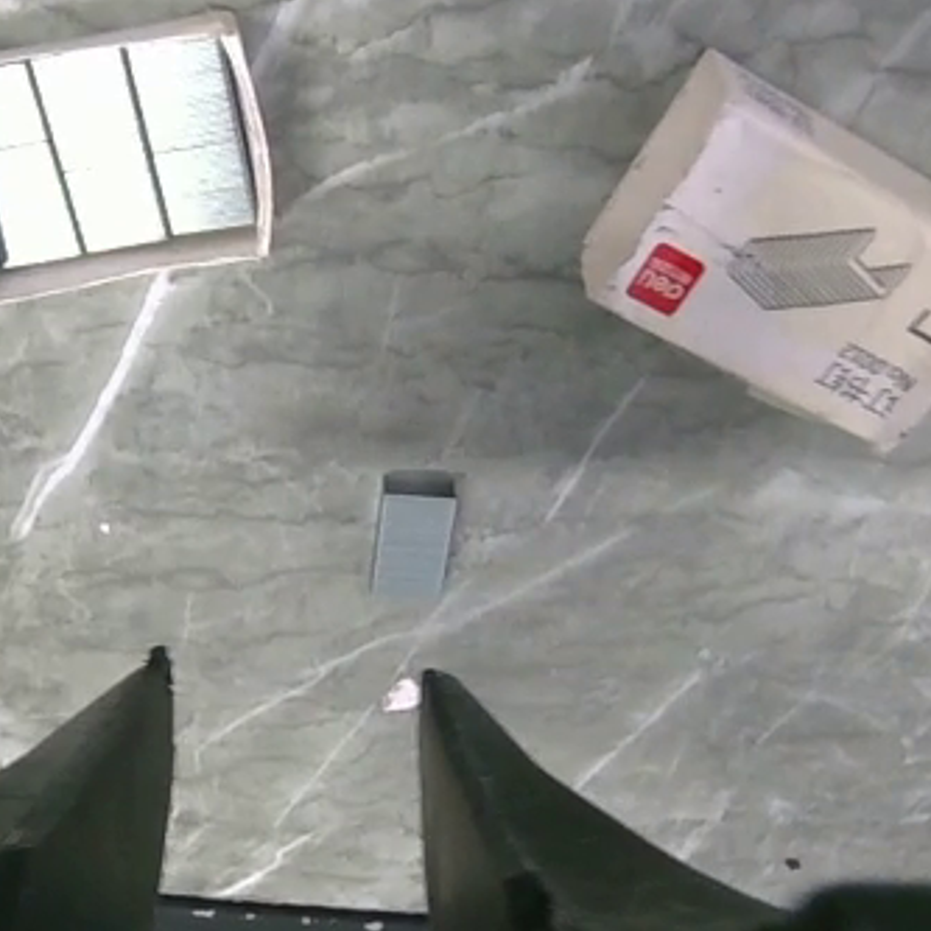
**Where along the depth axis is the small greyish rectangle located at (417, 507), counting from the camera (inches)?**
7.5 in

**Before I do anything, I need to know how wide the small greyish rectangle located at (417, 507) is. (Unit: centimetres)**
1.3 cm

